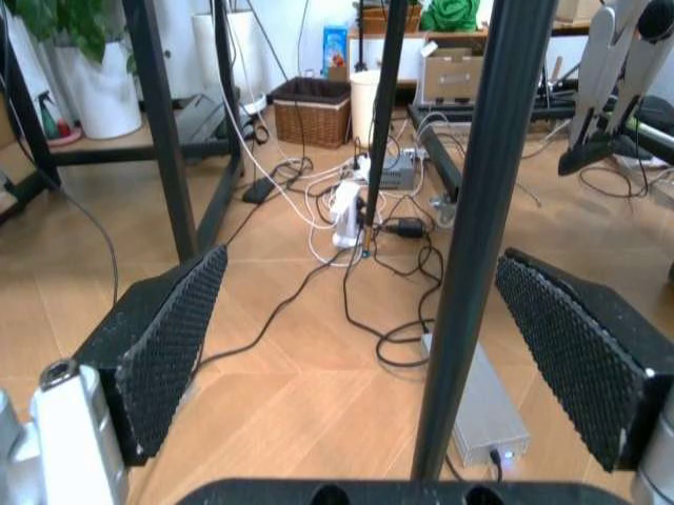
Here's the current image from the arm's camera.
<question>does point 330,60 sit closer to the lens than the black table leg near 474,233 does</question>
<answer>No.</answer>
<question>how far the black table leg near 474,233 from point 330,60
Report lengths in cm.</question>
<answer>Roughly 216.6cm in a straight line.</answer>
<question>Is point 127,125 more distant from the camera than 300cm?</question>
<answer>No.</answer>
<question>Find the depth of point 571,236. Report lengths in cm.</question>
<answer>121.6cm.</answer>
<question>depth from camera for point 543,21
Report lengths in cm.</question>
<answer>Somewhere near 25.5cm.</answer>
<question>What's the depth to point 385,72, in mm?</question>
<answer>Estimated at 873mm.</answer>
